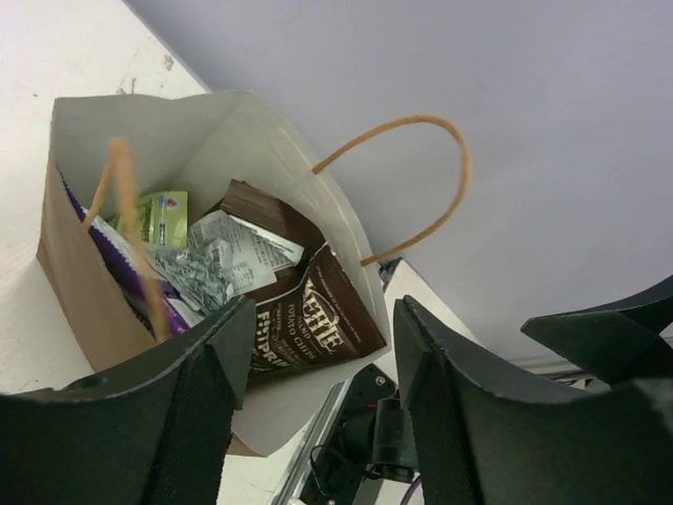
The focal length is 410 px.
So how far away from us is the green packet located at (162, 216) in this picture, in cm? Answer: 34.7 cm.
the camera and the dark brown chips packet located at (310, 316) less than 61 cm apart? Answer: Yes.
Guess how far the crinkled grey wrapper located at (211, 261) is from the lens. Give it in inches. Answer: 12.7 in.
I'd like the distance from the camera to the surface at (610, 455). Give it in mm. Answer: 34 mm.
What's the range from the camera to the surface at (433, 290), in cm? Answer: 73.2 cm.
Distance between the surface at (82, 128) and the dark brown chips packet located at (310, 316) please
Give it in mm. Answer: 177 mm.
